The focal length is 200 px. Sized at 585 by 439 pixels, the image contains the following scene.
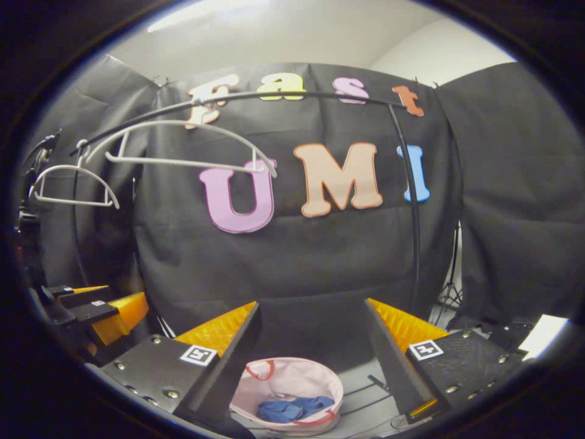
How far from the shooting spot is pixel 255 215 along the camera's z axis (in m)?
0.737

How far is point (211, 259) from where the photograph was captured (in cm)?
71.3

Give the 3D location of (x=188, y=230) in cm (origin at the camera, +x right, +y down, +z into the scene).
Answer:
(-42.1, 4.8, 70.6)

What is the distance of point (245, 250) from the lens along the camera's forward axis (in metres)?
0.733

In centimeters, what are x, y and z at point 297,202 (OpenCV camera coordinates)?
(1.7, -7.3, 74.0)

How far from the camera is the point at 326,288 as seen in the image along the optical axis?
2.430 ft

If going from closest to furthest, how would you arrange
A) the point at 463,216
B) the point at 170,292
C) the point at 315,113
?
1. the point at 170,292
2. the point at 315,113
3. the point at 463,216

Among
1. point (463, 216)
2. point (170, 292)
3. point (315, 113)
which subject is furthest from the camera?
point (463, 216)

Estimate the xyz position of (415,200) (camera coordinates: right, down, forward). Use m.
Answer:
(0.304, -0.057, 0.413)

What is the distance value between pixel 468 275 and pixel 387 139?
1037 mm

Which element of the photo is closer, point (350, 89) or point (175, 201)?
point (175, 201)

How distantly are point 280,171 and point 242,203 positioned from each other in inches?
8.07

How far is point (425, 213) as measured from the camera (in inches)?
30.32

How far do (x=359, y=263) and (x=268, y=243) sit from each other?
38.4 cm

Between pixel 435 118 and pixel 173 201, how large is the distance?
1494mm

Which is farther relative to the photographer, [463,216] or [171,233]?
[463,216]

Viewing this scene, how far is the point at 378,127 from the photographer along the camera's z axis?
2.484 ft

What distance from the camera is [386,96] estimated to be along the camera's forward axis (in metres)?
0.773

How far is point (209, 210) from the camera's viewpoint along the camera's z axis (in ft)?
2.382

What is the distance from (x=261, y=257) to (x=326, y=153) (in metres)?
0.532

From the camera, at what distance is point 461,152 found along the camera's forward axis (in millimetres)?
777

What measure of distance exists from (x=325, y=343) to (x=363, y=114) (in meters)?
1.262
